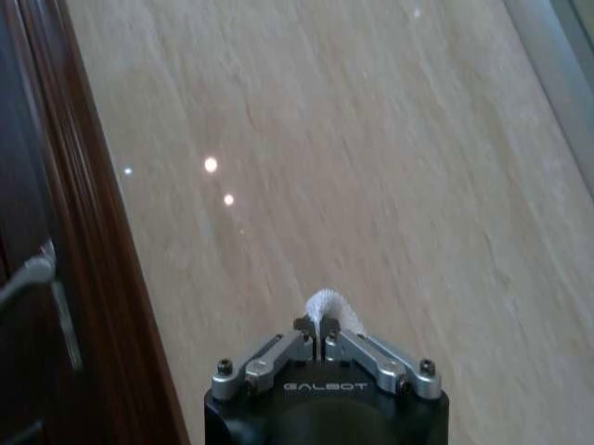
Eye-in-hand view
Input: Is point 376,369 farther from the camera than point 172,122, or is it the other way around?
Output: point 172,122
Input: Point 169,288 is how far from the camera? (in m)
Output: 0.295 metres
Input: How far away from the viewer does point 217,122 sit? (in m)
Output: 0.309 metres
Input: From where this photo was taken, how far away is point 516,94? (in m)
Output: 0.301 metres
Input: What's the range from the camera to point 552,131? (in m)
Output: 0.296 metres
